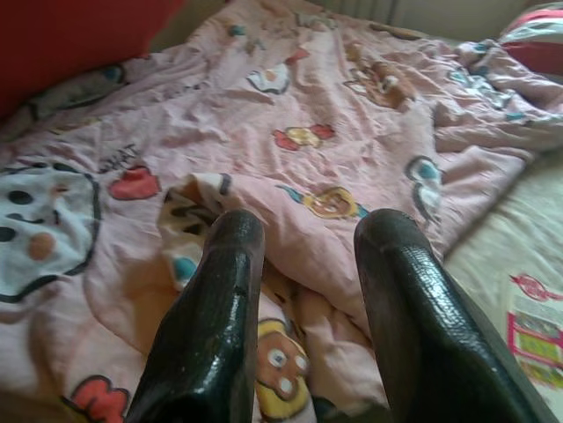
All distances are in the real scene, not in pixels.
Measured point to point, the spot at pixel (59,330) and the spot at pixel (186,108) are 15.4in apart.
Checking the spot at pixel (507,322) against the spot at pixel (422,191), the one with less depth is the spot at pixel (507,322).
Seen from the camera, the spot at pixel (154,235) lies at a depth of 16.0in.
